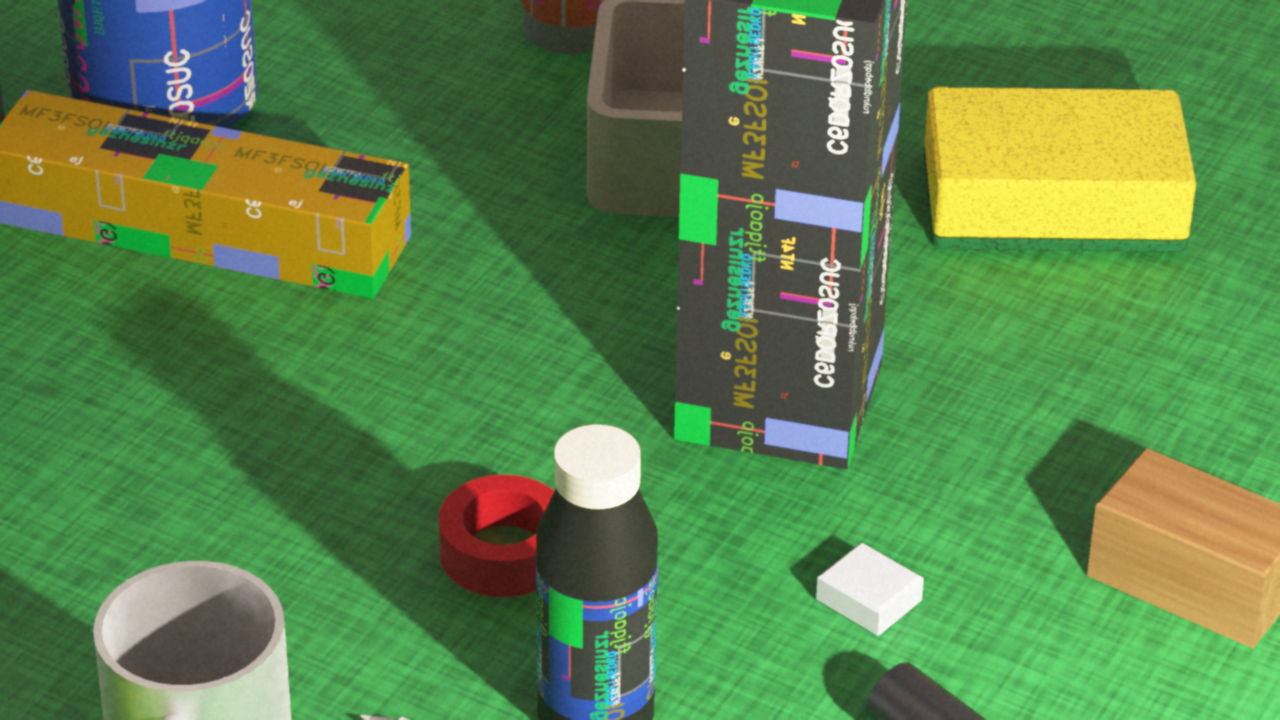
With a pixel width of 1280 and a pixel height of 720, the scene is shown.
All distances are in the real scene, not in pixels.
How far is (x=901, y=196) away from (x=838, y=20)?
0.286 metres

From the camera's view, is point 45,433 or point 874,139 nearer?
point 874,139

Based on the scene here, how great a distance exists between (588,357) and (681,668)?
189 millimetres

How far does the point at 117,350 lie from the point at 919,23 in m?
0.430

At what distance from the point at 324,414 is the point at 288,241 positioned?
0.301 feet

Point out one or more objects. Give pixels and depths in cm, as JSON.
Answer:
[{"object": "sponge", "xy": [1058, 170], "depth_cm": 155.2}, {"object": "bottle", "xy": [596, 583], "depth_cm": 127.8}]

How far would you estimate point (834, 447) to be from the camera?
144.9cm

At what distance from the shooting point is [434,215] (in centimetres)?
158.4

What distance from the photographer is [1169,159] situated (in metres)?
1.560

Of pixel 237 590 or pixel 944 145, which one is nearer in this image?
pixel 237 590

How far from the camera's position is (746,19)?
1.331 metres

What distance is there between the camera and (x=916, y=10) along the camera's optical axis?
171.3cm

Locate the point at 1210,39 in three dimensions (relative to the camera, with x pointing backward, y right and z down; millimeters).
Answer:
(-1697, 268, -151)

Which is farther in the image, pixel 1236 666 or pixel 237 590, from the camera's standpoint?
pixel 1236 666

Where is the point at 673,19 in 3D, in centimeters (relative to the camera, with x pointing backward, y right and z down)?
(-162.8, 1.5, -15.4)

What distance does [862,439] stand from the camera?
4.823 feet

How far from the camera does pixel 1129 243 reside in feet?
5.137

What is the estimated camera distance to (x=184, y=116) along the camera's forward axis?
160.3 centimetres
